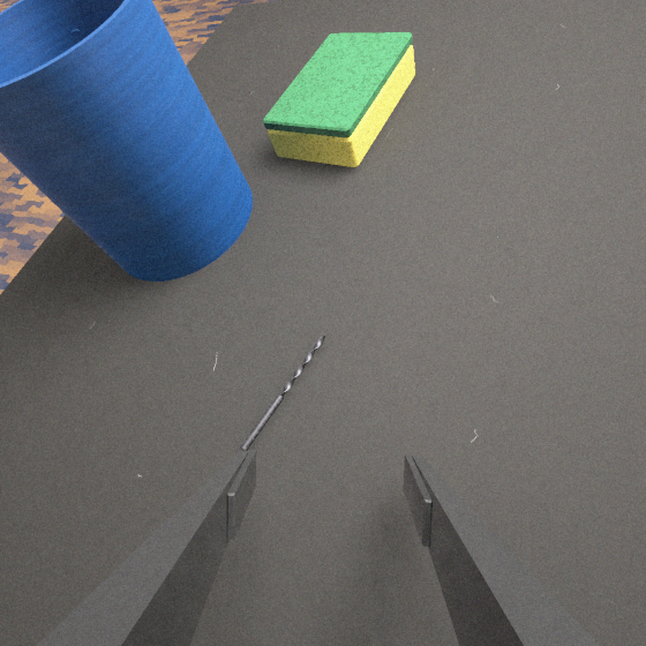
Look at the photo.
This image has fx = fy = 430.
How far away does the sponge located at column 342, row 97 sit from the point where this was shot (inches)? ~9.5 in
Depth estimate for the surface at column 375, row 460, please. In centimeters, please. ~16.3 cm
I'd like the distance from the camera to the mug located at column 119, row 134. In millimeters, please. ~174 mm
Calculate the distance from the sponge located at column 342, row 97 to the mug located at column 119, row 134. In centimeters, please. ~12.5 cm
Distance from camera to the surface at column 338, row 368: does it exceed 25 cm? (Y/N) N
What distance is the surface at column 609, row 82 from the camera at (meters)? ~0.231 m
